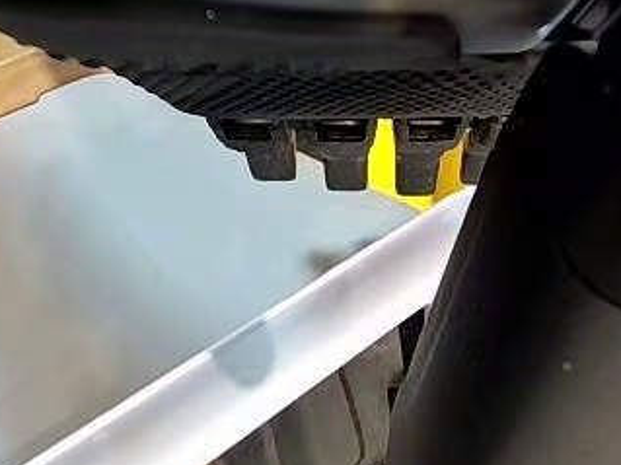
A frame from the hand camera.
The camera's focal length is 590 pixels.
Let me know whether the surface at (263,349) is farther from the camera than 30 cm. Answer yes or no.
no
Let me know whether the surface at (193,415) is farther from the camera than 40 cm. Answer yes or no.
no
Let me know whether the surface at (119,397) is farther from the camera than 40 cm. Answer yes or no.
no
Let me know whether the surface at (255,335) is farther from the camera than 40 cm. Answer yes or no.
no
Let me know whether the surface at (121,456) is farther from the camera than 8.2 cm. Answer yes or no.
yes
